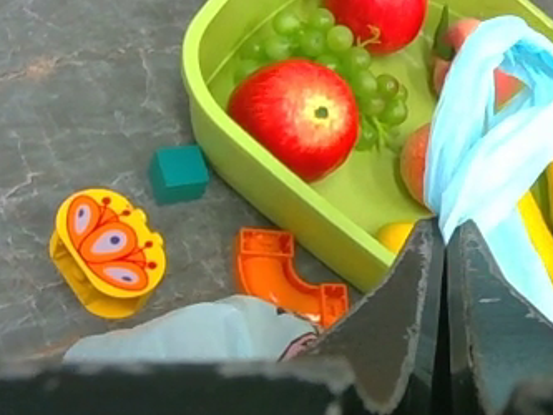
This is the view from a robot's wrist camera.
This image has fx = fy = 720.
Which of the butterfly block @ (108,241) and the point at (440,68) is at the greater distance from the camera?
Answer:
The point at (440,68)
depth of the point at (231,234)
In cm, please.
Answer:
45.6 cm
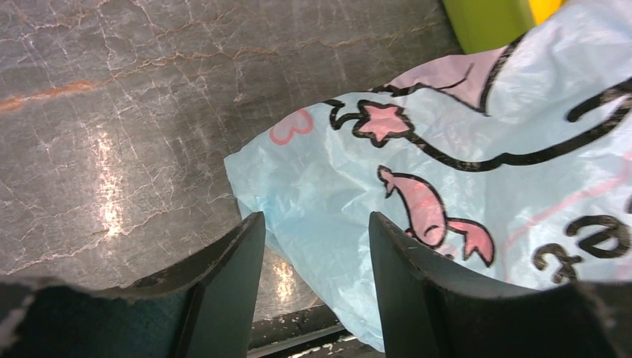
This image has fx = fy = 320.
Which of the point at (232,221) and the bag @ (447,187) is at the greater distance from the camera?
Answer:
The point at (232,221)
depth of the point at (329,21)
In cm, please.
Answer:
23.1 cm
